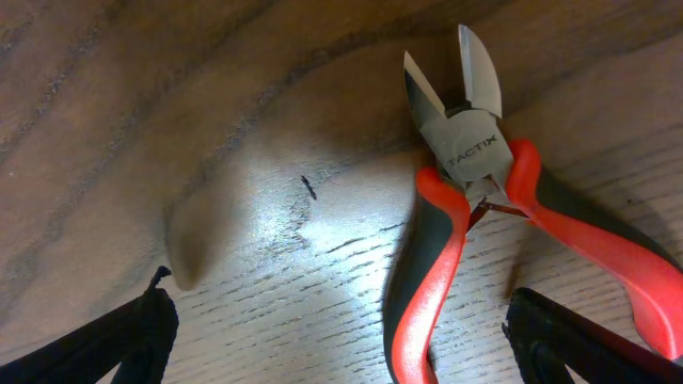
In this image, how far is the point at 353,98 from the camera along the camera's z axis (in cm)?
7.4

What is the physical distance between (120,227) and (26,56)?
45 mm

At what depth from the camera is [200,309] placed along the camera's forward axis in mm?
107

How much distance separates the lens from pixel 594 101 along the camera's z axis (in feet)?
0.236

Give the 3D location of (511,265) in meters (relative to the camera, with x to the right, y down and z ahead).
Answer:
(0.047, 0.020, 0.093)

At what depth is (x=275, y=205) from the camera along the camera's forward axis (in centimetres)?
8.8

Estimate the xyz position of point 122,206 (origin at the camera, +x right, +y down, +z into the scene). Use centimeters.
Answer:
(-5.7, 0.4, 9.1)

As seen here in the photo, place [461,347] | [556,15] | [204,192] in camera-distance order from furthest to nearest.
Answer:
[461,347] > [204,192] > [556,15]

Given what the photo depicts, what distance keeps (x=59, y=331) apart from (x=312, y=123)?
0.114 meters

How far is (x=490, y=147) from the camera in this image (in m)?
0.068

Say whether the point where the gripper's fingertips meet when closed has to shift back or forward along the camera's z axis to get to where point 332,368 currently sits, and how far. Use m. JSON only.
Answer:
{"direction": "forward", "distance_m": 0.022}

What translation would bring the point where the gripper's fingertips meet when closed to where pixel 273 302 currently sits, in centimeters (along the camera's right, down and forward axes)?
(-1.9, -0.1, 0.9)

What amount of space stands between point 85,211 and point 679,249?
0.155m

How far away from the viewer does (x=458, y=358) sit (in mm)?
111

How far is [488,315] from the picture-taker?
0.334 ft

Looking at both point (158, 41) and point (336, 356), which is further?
point (336, 356)

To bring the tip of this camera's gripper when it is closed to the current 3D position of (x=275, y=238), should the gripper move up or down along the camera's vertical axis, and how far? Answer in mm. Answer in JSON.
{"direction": "up", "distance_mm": 22}

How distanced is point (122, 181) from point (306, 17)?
0.201 feet

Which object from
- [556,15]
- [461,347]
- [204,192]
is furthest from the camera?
[461,347]

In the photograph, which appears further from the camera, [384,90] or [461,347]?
[461,347]

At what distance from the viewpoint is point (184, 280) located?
0.102 metres

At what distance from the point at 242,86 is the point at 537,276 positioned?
0.297ft

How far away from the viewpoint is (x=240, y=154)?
82 mm

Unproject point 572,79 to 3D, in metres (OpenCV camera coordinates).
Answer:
(0.048, -0.023, 0.070)

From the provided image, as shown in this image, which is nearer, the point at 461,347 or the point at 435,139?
the point at 435,139

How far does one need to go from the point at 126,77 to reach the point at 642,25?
105mm

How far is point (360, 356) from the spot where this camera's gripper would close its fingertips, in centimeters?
2.8
